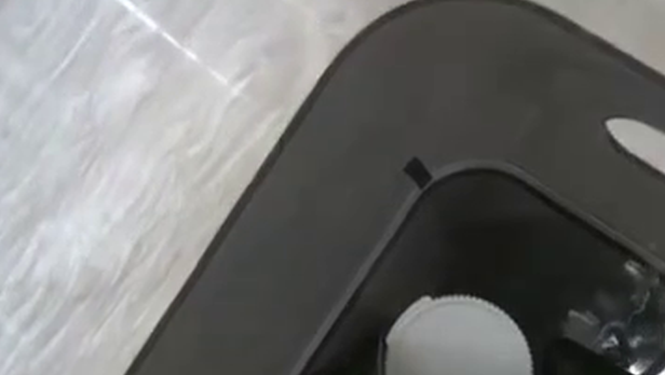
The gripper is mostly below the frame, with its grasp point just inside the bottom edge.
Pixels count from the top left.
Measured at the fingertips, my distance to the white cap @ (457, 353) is 0.9 centimeters.
